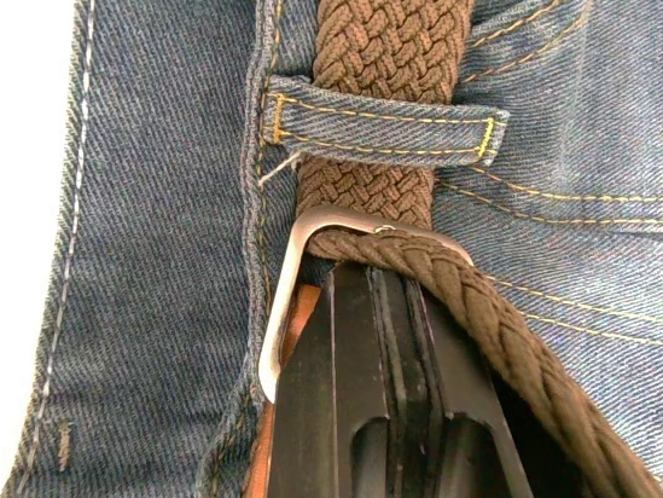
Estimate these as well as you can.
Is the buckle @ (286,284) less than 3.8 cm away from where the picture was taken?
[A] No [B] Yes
A

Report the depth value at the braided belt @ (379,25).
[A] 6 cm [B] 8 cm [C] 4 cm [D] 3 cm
B

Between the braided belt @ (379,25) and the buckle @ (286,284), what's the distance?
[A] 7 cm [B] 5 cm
B

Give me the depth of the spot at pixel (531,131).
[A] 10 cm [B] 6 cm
A

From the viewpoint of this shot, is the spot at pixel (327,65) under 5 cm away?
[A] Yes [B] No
B

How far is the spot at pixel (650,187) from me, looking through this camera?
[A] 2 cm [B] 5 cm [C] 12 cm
C

